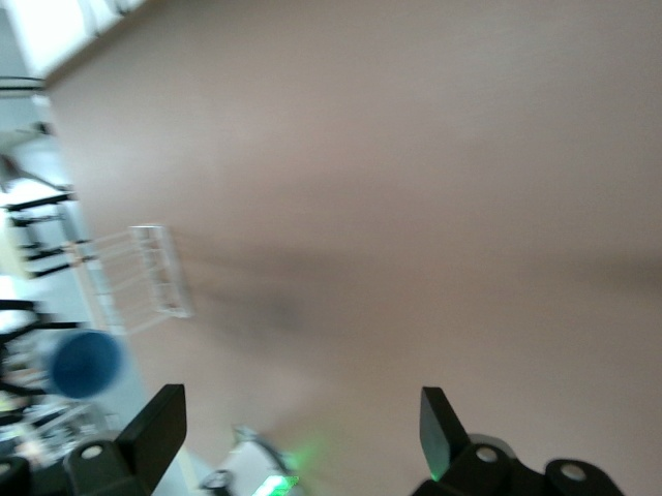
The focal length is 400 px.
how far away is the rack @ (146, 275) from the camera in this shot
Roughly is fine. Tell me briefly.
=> Estimated at 105 cm.
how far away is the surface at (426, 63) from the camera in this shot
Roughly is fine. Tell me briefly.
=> Estimated at 42 cm.
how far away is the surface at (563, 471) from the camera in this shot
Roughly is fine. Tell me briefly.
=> Estimated at 10 cm.
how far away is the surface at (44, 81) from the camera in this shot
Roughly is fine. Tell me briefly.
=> Estimated at 107 cm.
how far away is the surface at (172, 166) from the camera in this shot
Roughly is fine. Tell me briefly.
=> Estimated at 80 cm.
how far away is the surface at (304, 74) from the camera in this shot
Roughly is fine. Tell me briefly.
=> Estimated at 52 cm.
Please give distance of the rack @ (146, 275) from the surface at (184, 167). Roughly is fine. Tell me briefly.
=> Around 41 cm, point to point.
